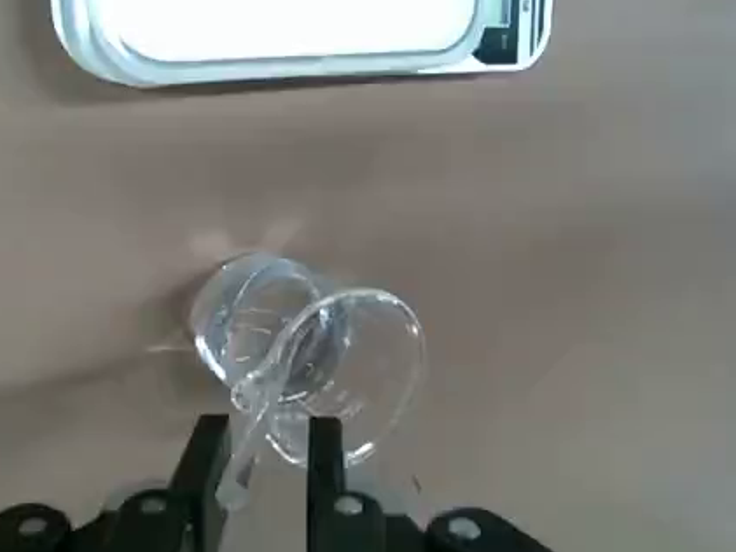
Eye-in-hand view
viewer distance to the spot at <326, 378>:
25.7 cm.
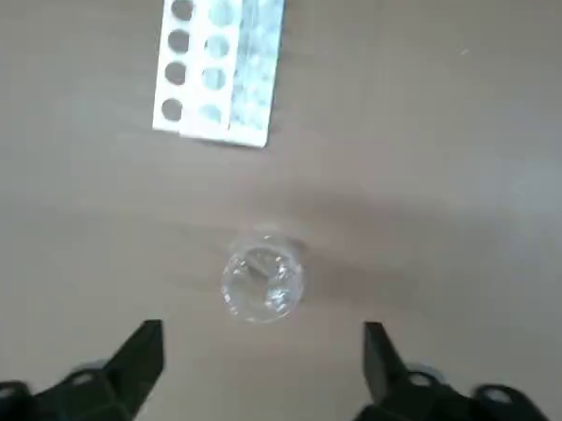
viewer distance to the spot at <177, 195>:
44.5 cm.
